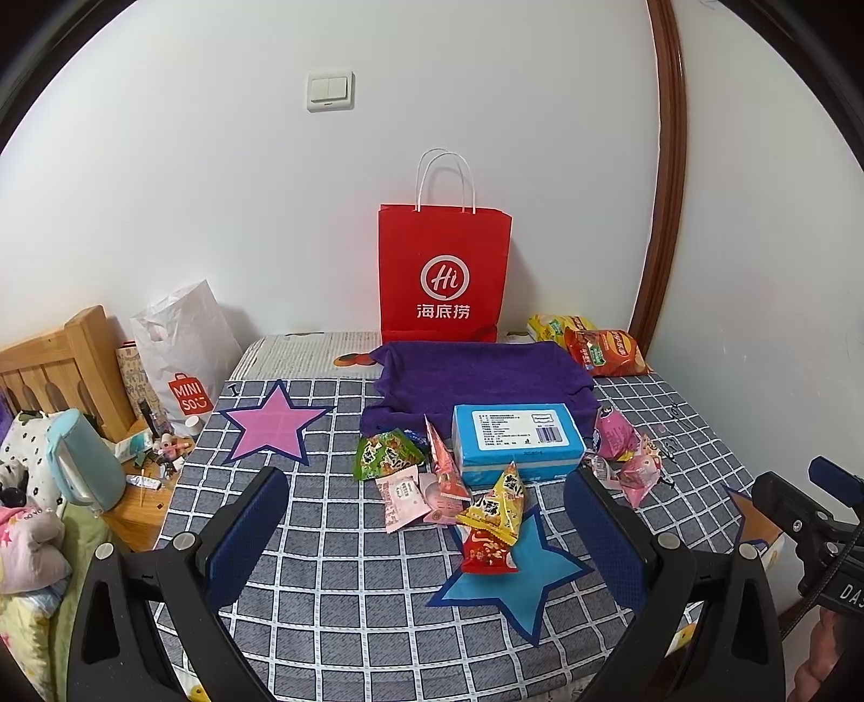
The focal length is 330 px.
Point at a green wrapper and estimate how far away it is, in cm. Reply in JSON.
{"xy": [382, 454], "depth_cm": 37.9}
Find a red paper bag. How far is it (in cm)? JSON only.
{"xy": [442, 259], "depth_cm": 53.3}
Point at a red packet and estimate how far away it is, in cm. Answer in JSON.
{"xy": [484, 554], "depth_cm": 27.9}
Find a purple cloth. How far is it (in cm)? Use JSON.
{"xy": [427, 378], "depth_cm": 56.0}
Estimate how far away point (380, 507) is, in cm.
35.0
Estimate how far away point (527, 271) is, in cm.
69.1
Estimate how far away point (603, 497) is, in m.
0.084
